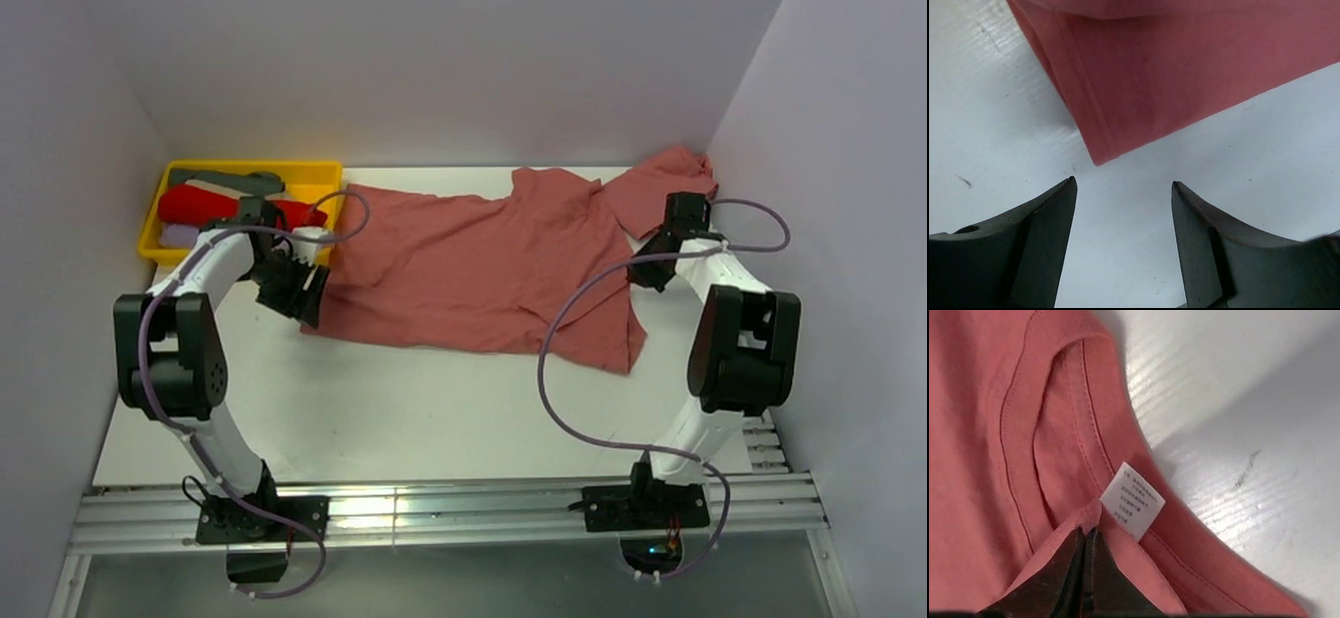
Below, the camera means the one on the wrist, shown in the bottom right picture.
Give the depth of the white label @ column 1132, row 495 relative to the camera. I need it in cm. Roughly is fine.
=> Approx. 19 centimeters
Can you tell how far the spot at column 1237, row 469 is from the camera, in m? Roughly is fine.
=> Approx. 0.18 meters
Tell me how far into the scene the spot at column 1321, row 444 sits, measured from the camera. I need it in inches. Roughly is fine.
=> Approx. 6 inches
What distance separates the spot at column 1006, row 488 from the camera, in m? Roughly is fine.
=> Approx. 0.21 meters
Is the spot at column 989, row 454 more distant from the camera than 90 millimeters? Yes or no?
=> Yes
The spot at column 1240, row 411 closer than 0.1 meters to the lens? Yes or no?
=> No
